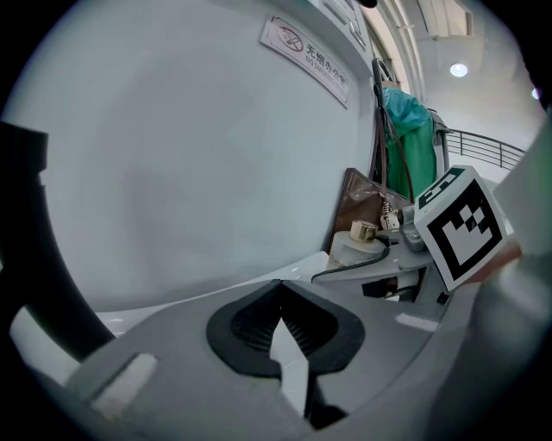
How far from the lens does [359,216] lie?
276 mm

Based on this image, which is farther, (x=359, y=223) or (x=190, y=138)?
(x=359, y=223)

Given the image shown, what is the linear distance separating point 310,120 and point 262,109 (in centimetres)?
9.6

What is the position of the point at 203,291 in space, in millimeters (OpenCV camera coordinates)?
(-101, 99, 150)

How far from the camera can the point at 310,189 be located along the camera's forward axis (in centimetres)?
22.9

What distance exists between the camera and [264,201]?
178 mm

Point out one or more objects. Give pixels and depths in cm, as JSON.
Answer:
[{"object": "bottle", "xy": [357, 244], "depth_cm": 13.3}]

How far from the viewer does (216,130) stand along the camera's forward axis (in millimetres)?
116

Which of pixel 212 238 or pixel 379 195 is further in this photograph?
pixel 379 195

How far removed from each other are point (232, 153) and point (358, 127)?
0.347m

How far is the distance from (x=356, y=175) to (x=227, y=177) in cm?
28.9

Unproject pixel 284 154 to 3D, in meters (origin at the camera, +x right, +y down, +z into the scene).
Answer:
(0.010, -0.093, 0.177)

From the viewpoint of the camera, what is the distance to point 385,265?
0.316ft

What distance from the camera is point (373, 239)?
13.4cm

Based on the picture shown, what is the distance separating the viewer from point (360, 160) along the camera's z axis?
30.1 centimetres

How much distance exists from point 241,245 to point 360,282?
0.482 ft

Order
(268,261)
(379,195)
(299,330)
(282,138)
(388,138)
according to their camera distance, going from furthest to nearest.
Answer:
(388,138), (379,195), (268,261), (282,138), (299,330)

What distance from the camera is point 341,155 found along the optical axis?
26.2 centimetres
